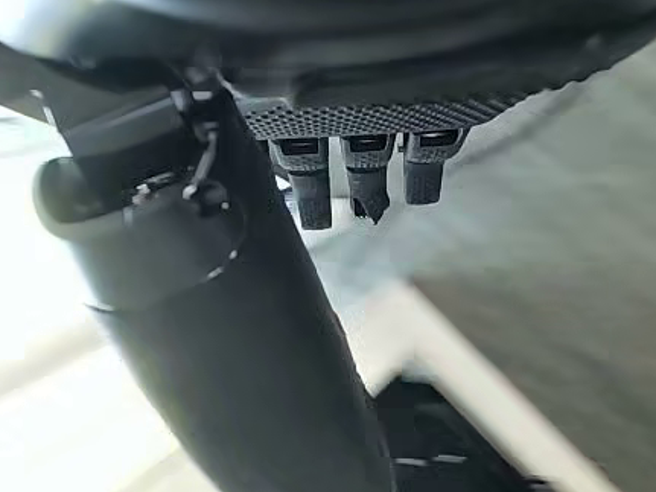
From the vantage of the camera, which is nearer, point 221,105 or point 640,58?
point 221,105

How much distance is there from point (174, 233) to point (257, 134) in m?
0.04

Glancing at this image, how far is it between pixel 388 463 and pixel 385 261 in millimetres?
791

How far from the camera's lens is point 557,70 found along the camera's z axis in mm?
66

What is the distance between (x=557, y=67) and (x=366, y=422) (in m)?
0.07

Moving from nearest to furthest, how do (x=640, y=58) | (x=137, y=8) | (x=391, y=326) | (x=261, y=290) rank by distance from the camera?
(x=137, y=8) → (x=261, y=290) → (x=640, y=58) → (x=391, y=326)

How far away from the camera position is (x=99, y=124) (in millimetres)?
60

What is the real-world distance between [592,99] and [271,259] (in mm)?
651

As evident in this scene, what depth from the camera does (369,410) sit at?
0.329 ft

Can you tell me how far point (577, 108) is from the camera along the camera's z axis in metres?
0.61

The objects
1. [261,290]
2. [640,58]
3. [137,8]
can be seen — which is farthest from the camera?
[640,58]

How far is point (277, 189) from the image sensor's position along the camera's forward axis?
0.08 m

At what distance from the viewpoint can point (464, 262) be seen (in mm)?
787

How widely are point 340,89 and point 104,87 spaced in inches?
1.26

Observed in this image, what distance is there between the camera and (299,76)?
0.06m

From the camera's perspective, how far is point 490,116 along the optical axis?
8.5 cm

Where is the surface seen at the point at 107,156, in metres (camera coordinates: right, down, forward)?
(-0.031, -0.012, 0.063)

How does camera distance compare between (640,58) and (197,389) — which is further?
(640,58)

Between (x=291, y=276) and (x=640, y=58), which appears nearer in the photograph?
(x=291, y=276)

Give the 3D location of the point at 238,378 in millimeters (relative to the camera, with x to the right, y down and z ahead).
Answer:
(-16, 23, 79)

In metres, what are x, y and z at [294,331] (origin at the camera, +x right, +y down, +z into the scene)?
(-0.006, 0.015, 0.082)

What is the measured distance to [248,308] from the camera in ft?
0.25
